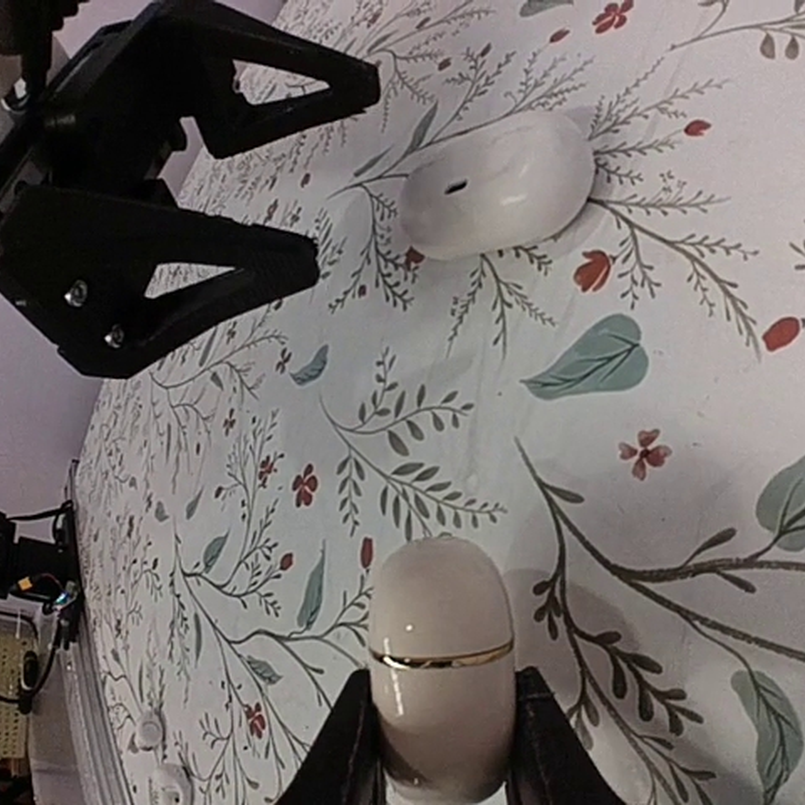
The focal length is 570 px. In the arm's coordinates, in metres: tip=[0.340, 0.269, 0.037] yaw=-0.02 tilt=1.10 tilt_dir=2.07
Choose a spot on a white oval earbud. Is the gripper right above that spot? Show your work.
White oval earbud: pixel (441, 629)
Where the gripper would land: (445, 691)
Gap right in the image ≈ 0.020 m
Gap up in the image ≈ 0.010 m
Image right, in the arm's axes = (cos(yaw), sin(yaw)) = (cos(-0.02), sin(-0.02)) = (1.000, -0.020)
Image up, in the arm's axes = (-sin(yaw), cos(yaw)) = (0.020, 1.000)
Move = gap right × image right + gap up × image up = 0.020 × (1.000, -0.020) + 0.010 × (0.020, 1.000) = (0.020, 0.010) m
Goal = tip + move = (0.340, 0.269) + (0.020, 0.010) = (0.360, 0.279) m
Distance to move = √(0.020² + 0.010²) = 0.022 m
Lined up (within 0.02 m)? 0.022 ≥ 0.02, so no
